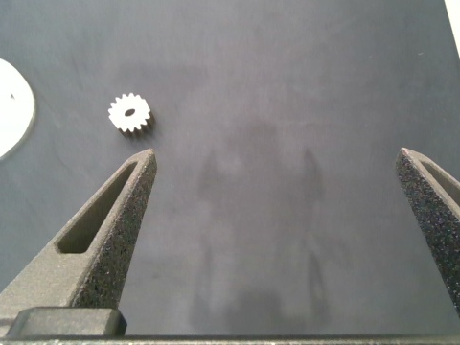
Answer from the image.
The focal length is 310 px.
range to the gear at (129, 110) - 34.7 centimeters
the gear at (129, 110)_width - 4.2 centimeters
